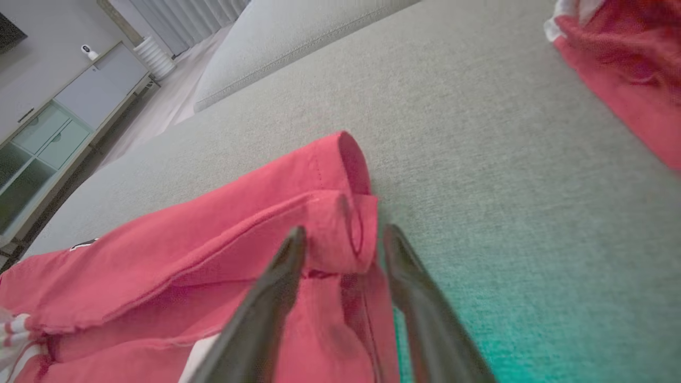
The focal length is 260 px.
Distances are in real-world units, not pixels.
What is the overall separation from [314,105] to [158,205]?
168 mm

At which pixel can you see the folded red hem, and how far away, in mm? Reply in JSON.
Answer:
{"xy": [345, 233], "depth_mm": 106}

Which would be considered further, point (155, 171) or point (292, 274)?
point (155, 171)

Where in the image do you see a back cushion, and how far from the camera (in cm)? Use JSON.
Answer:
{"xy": [298, 36], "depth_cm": 48.7}

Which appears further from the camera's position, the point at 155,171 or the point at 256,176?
the point at 155,171

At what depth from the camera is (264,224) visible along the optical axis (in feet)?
0.40

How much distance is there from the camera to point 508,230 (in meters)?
0.11

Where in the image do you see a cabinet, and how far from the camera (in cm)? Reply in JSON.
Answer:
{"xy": [59, 123], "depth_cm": 176.2}

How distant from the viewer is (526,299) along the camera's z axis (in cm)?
9.3

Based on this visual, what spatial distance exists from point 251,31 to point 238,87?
159mm

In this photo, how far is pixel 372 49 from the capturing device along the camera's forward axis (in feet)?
0.78

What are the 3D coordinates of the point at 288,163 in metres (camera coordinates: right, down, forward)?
(-0.026, -0.025, 0.131)

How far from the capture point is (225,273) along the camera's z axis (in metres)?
0.14

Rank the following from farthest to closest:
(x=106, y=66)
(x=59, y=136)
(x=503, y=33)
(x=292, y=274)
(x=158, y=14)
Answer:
(x=158, y=14) > (x=106, y=66) > (x=59, y=136) > (x=503, y=33) > (x=292, y=274)

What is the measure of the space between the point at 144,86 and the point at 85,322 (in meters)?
3.24

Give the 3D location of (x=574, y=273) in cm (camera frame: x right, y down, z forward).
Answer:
(8.3, 2.2, 9.0)

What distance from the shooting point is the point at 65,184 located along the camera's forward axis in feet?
5.80

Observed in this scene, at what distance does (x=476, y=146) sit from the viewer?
0.429 ft

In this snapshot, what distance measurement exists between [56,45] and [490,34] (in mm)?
3480

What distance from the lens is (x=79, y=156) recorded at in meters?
1.85
